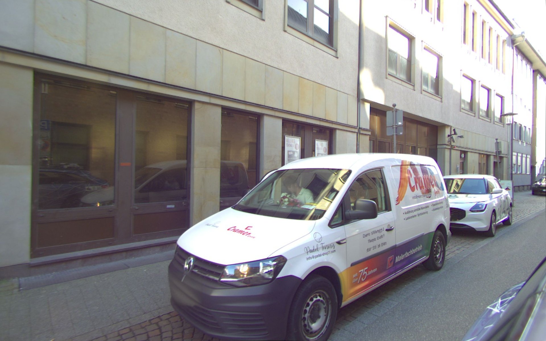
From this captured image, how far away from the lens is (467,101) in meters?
16.6

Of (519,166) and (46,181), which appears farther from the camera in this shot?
(519,166)

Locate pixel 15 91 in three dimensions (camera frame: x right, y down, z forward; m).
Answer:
(-3.36, -0.96, 3.73)

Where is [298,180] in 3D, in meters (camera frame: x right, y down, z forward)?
(0.44, 0.18, 4.18)

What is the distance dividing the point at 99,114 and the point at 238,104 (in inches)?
105

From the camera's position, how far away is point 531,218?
30.4 feet

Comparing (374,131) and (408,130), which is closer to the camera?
(374,131)

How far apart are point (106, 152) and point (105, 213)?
97 centimetres

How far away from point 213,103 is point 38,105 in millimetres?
2800

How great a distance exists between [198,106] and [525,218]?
35.8 ft

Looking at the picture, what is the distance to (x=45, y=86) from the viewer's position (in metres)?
4.01

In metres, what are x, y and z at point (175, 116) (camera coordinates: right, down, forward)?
(-1.79, -0.92, 5.36)

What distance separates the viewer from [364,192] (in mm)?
3634

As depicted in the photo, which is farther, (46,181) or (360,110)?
(360,110)

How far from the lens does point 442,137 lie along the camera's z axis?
14.8 metres

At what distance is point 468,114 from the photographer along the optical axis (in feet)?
53.7

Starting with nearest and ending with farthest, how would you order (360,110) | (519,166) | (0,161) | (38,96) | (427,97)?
(0,161)
(38,96)
(360,110)
(427,97)
(519,166)

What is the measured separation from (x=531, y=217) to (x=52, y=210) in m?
13.2

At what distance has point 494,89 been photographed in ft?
62.7

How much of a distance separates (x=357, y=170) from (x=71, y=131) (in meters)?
4.18

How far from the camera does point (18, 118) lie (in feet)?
12.3

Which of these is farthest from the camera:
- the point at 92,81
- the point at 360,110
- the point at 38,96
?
the point at 360,110

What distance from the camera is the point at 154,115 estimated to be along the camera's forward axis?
5.08m
